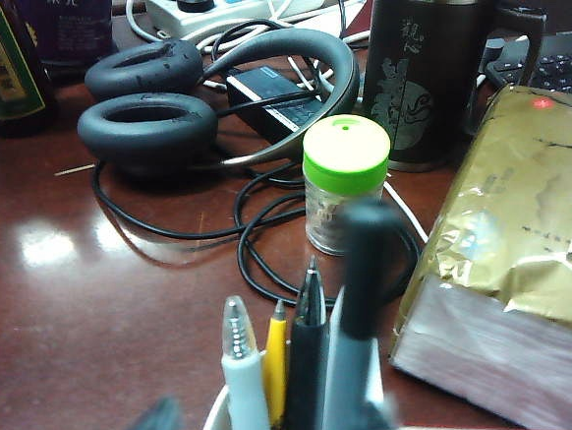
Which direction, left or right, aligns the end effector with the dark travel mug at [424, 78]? Right
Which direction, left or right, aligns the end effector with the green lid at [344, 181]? Right
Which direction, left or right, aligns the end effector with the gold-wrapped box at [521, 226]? Right
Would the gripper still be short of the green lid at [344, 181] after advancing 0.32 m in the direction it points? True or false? False
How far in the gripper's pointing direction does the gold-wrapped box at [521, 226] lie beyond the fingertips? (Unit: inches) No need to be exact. ~4 in
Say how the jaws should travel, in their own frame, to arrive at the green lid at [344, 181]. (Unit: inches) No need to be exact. Right 1 in, down 1 in and forward 6 in
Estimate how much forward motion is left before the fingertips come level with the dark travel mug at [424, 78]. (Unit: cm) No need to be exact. ~26 cm
